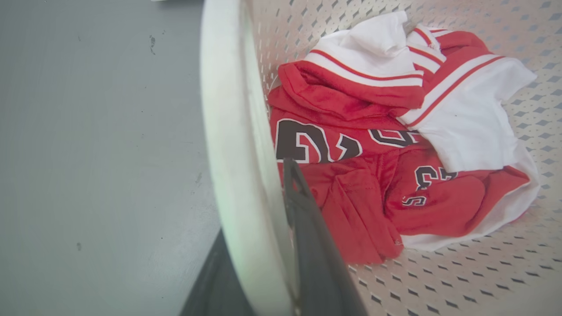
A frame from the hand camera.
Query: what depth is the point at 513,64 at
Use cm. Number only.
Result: 18.8
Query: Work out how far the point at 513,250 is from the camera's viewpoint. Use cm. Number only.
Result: 17.8
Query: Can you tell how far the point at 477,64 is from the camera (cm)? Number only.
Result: 19.6
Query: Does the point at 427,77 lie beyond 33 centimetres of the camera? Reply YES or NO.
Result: NO
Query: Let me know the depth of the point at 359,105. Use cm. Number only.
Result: 21.0
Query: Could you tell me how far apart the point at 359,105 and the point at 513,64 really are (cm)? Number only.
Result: 14.7
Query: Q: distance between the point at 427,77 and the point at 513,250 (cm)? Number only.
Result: 17.5
